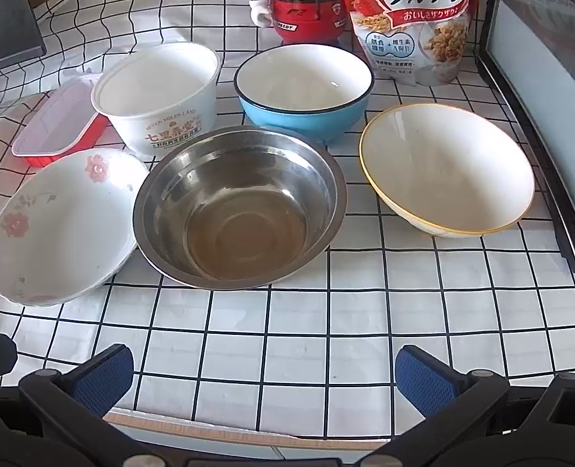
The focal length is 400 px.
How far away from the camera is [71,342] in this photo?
30.0 centimetres

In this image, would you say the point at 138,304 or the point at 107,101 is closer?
the point at 138,304

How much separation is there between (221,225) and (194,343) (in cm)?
11.4

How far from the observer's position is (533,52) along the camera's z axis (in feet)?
1.17

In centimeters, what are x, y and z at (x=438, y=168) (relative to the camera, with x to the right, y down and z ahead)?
(14.3, -6.2, 35.9)

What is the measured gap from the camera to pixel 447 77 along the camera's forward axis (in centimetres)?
47.8

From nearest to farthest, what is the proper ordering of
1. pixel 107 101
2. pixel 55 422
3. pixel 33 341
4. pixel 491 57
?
pixel 55 422 → pixel 33 341 → pixel 107 101 → pixel 491 57

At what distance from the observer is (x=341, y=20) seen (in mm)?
454

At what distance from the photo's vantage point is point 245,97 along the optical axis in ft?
1.19

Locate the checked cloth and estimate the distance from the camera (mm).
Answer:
[312,320], 304 mm

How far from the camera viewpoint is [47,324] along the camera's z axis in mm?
311

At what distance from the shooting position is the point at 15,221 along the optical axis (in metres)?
0.35

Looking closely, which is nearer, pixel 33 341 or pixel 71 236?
pixel 33 341

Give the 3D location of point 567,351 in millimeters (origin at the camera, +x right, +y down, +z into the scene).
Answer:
(235, 94, 265)

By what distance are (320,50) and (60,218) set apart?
0.34 metres

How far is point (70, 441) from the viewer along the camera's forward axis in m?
0.06

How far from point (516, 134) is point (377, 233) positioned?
248 millimetres

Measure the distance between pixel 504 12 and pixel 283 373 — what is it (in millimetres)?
500
